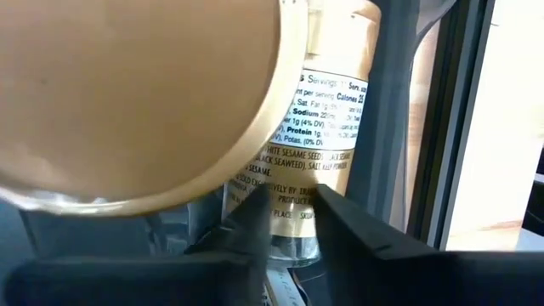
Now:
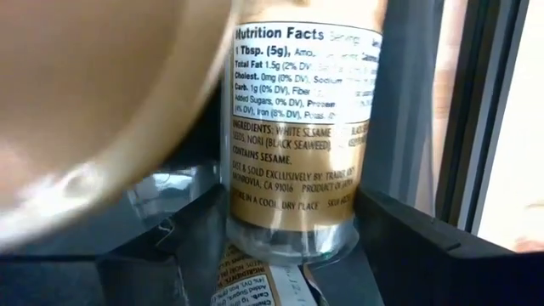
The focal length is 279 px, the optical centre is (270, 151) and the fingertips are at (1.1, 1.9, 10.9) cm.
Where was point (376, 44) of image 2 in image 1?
[361, 89]
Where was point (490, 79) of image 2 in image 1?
[455, 112]
